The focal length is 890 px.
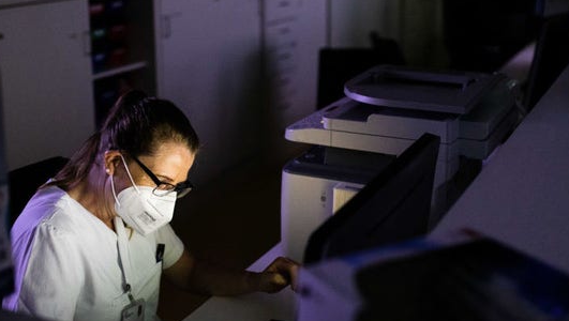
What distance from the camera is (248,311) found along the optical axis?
2037mm

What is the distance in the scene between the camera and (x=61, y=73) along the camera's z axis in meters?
3.68

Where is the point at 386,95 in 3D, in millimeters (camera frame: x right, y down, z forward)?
(234, -149, 2054)

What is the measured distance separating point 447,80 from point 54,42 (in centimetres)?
194

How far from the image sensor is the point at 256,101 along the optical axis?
5.36 metres

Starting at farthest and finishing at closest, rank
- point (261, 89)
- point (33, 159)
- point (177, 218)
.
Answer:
point (261, 89), point (177, 218), point (33, 159)

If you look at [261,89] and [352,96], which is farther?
[261,89]

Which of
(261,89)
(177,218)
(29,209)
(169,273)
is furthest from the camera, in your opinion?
(261,89)

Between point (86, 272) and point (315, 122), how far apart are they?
0.62 meters

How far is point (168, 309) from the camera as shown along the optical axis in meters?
3.41

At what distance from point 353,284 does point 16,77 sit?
277 cm

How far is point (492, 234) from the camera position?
1.32 meters

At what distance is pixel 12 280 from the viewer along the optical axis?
4.04 ft

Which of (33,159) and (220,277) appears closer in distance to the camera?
(220,277)

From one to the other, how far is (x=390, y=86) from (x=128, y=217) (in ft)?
2.35

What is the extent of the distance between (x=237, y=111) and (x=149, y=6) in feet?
3.48

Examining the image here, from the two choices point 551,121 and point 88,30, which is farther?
point 88,30

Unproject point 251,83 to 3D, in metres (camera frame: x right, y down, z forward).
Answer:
(-0.19, -0.45, 5.21)

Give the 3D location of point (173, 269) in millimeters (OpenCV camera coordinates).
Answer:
(-277, 270, 2232)

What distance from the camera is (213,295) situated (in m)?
2.11

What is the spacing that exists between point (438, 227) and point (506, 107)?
3.01 ft

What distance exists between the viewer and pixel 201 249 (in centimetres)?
405

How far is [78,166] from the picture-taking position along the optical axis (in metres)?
1.98
